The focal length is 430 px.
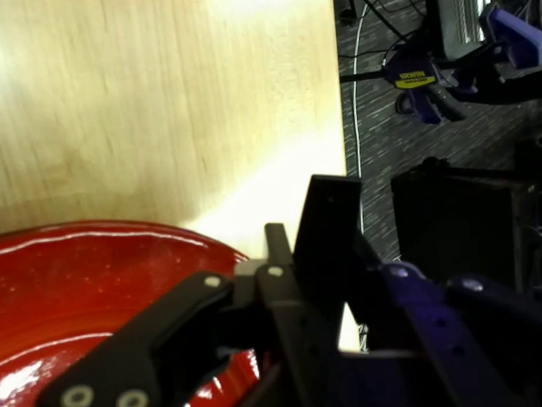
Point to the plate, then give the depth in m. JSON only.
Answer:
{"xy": [56, 287], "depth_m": 0.151}

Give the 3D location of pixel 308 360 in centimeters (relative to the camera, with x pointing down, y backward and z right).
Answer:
(3.0, -8.3, 0.7)

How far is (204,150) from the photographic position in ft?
0.632

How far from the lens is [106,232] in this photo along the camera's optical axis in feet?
0.523

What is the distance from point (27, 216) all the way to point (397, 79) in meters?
0.557

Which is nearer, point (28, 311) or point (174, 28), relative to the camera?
point (28, 311)

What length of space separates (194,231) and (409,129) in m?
1.979

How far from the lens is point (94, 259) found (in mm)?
158

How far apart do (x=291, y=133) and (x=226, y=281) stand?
12.2 cm

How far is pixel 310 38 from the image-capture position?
0.226m

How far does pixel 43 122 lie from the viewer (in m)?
0.150

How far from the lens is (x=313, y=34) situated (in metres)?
0.227

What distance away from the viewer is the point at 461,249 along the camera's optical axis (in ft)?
5.991

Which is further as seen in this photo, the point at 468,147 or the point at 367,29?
the point at 468,147

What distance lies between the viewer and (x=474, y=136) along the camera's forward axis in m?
2.391

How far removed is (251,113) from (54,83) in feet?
0.293

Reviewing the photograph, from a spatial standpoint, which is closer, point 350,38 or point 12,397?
point 12,397

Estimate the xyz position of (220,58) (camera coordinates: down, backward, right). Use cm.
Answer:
(-6.6, -19.3, -2.3)
